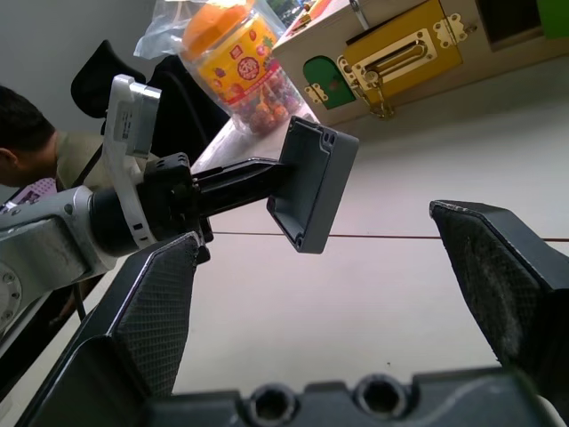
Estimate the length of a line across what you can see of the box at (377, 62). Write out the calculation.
Real size ≈ 26.2 cm
Opposite edges: (280, 62), (535, 62)
Size in the image = 535 - 280 = 255 px
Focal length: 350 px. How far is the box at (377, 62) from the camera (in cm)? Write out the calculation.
Distance = focal length × real size / size in the image = 350 × 26.2 / 255 = 36.0 cm
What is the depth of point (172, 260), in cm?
8.6
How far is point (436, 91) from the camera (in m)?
0.363
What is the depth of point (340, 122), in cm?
45.0
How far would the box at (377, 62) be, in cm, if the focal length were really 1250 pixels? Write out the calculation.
Distance = focal length × real size / size in the image = 1250 × 26.2 / 255 = 128.4 cm
